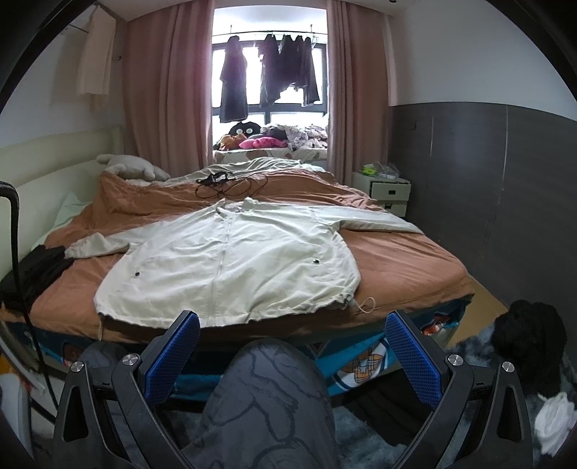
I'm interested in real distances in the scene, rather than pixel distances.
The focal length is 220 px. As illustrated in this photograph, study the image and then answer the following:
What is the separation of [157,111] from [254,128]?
1.22 m

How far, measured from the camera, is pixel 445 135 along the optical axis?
1.28 m

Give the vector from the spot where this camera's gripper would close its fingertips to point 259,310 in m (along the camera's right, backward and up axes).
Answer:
(-0.060, -0.259, -0.074)

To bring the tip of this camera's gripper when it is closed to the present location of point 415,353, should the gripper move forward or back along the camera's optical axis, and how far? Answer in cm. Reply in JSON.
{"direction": "back", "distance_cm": 5.2}

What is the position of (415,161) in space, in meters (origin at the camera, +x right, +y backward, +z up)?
(1.138, -1.714, 0.811)

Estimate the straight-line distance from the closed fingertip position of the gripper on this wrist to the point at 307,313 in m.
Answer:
0.28

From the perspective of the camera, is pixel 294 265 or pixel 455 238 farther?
pixel 455 238

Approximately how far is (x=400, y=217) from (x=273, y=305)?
1942mm

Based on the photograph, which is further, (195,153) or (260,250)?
(195,153)

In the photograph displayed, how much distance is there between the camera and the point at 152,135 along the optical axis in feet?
5.33

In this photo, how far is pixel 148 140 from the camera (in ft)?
5.39

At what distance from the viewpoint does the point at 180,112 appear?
1.58 meters

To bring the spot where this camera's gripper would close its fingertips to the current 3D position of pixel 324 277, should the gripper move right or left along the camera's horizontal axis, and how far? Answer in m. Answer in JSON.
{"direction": "right", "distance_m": 0.069}

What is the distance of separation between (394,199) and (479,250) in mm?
907

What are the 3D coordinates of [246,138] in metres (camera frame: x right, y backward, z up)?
(-0.528, -2.322, 1.276)

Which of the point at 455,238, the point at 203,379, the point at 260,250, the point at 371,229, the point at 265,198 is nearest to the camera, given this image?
the point at 203,379

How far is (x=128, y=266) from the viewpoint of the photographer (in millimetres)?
531

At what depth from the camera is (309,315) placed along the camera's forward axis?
1.363 ft

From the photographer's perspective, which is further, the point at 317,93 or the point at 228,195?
the point at 317,93

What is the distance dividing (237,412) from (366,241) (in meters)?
0.61

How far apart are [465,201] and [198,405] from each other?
6.143 feet

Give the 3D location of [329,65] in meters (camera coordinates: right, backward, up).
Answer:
(0.355, -1.552, 1.730)

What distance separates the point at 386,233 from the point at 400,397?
22.92 inches

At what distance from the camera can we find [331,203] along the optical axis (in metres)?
1.00

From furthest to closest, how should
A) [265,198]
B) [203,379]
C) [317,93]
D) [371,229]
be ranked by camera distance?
[317,93]
[265,198]
[371,229]
[203,379]

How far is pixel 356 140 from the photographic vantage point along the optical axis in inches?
76.01

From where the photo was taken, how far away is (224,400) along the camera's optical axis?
24.7cm
